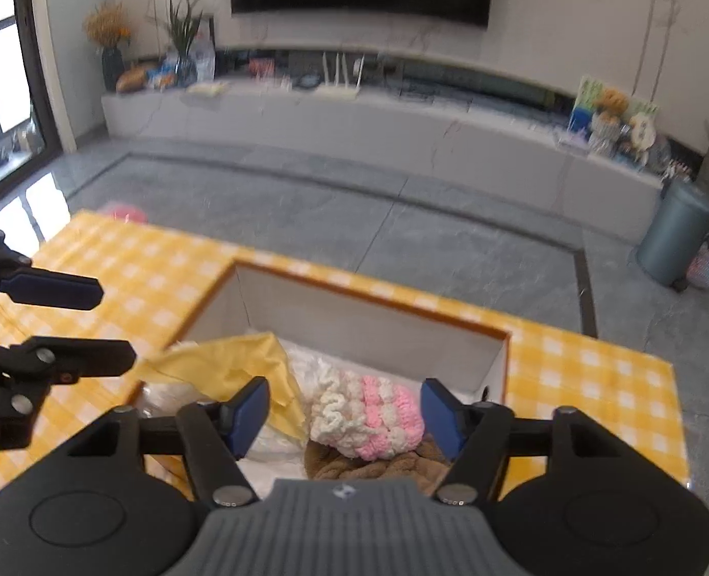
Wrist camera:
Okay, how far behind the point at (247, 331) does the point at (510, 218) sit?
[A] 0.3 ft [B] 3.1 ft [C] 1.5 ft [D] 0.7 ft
B
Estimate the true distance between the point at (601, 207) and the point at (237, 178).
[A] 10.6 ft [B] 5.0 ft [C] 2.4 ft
B
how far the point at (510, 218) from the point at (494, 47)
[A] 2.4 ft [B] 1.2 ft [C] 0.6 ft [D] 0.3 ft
A
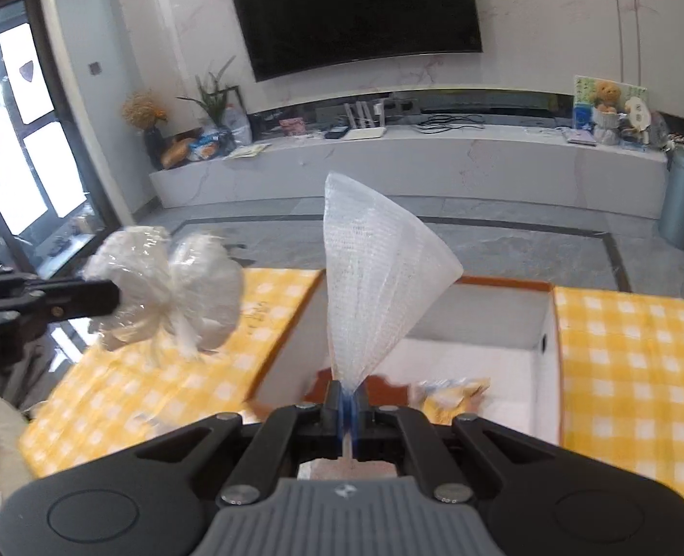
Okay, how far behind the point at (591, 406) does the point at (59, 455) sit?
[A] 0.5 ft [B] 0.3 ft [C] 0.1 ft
B
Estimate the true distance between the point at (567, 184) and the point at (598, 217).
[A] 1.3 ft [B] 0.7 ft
B
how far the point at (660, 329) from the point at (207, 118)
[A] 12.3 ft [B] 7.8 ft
B
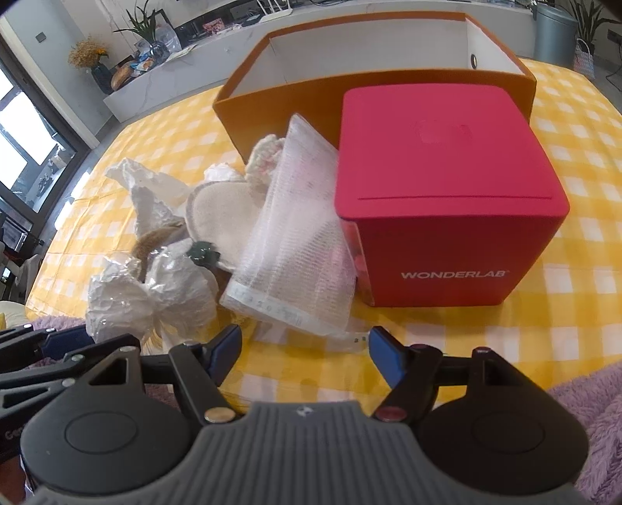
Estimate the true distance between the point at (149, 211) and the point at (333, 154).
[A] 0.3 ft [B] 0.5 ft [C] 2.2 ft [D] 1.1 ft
B
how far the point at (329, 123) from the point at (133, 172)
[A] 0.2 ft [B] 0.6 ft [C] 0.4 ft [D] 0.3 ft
B
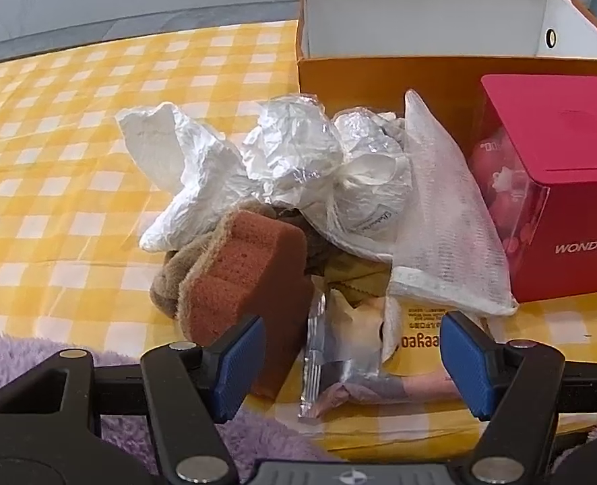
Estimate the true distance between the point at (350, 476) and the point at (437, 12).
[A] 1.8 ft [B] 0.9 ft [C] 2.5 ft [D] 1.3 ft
A
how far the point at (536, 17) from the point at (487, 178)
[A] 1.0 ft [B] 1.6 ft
A
